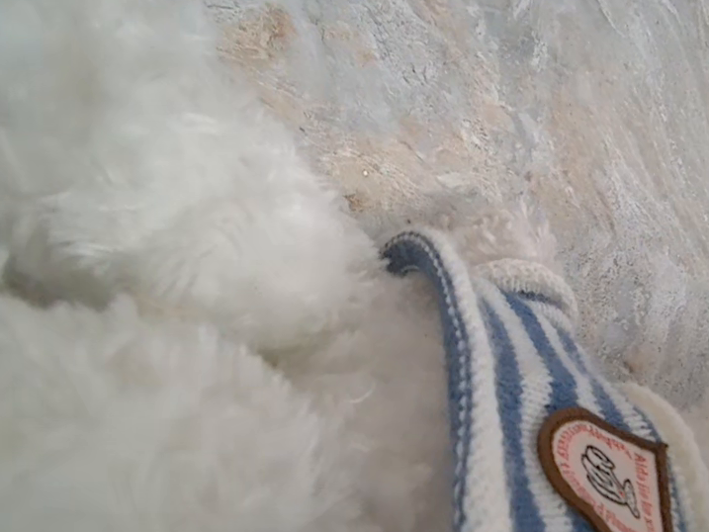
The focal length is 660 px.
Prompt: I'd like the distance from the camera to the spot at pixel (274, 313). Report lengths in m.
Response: About 0.14 m

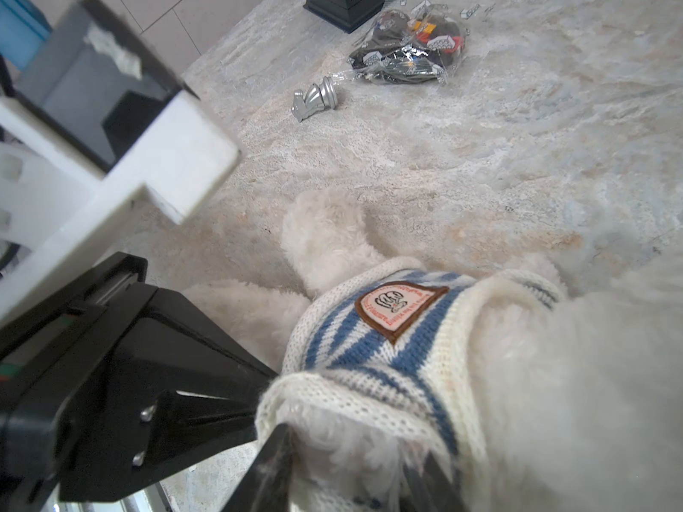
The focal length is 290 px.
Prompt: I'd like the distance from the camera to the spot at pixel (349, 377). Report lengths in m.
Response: About 0.09 m

